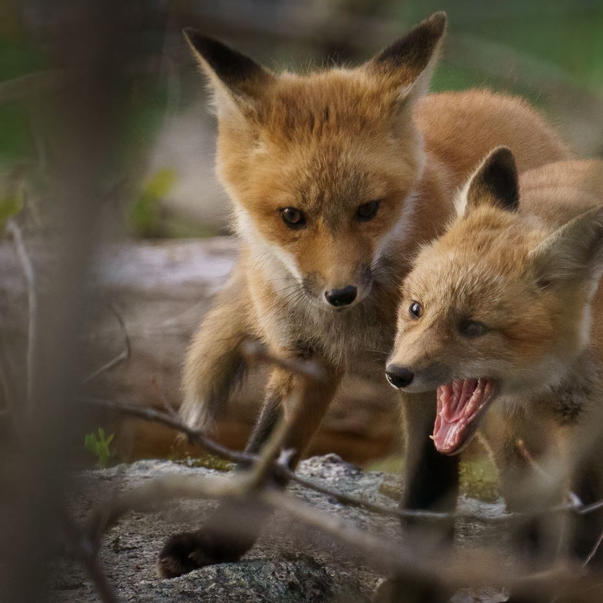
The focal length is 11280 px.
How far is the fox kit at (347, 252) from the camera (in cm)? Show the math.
Endpoints: (198, 30), (198, 568)
True span ≈ 27.3 cm
Span in pixels = 568 - 30 = 538 px
Distance = focal length · true span / span in pixels = 11280 · 27.3 / 538 = 572.4 cm
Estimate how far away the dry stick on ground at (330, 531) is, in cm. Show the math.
Endpoints: (109, 534), (508, 542)
True span ≈ 17.8 cm
Span in pixels = √((508 - 109)² + (542 - 534)²) = 399 px
Distance = focal length · true span / span in pixels = 11280 · 17.8 / 399 = 503.2 cm
